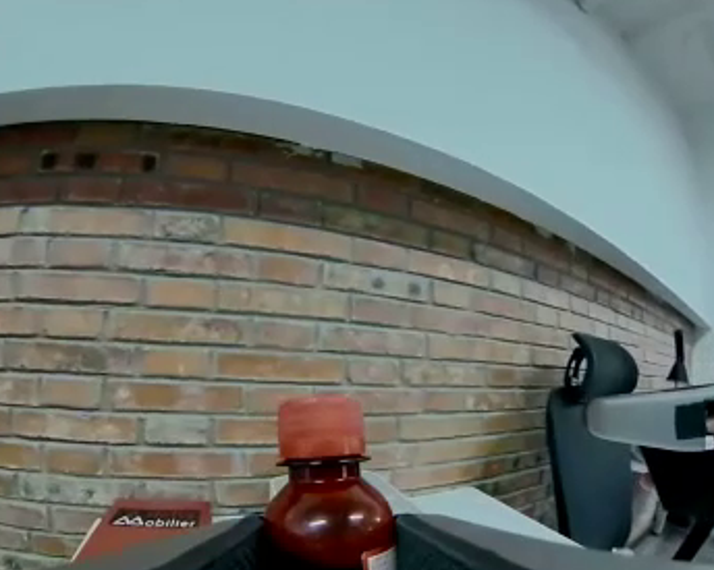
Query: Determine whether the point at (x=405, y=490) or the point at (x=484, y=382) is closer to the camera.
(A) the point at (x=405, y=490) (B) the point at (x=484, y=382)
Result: (A) the point at (x=405, y=490)
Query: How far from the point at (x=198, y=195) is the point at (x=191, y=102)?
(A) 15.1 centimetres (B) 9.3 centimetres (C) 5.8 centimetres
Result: (A) 15.1 centimetres
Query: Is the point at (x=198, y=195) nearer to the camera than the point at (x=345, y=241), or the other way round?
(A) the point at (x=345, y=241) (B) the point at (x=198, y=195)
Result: (B) the point at (x=198, y=195)
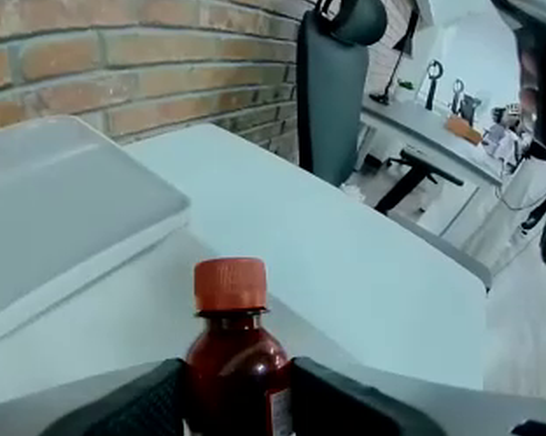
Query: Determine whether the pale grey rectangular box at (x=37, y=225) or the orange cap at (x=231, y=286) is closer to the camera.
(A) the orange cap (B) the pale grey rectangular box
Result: (A) the orange cap
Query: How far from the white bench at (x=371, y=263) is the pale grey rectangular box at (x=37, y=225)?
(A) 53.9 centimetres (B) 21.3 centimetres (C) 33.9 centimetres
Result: (C) 33.9 centimetres
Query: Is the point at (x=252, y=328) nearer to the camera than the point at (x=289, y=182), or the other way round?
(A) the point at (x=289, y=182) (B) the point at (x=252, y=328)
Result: (B) the point at (x=252, y=328)
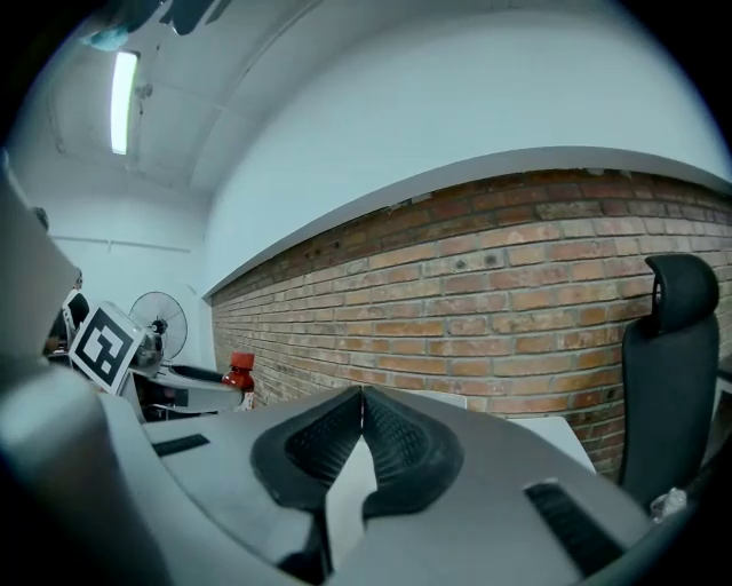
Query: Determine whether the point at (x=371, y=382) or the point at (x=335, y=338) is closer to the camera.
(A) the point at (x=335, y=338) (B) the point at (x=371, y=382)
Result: (B) the point at (x=371, y=382)
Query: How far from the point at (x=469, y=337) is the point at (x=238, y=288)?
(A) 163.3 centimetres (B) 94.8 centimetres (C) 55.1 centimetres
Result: (A) 163.3 centimetres
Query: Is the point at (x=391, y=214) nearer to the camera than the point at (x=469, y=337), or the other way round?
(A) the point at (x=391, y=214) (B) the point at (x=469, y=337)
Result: (B) the point at (x=469, y=337)
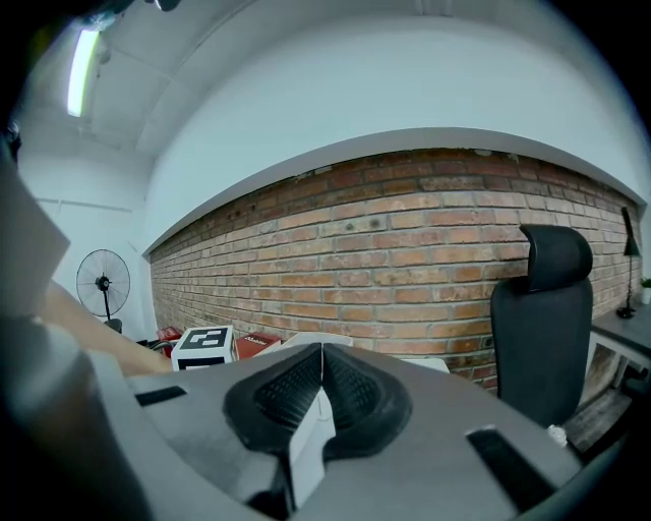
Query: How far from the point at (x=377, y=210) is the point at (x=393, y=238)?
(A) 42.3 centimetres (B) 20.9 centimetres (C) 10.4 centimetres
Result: (C) 10.4 centimetres
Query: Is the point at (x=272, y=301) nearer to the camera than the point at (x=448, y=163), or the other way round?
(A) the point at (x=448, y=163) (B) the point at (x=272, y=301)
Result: (A) the point at (x=448, y=163)
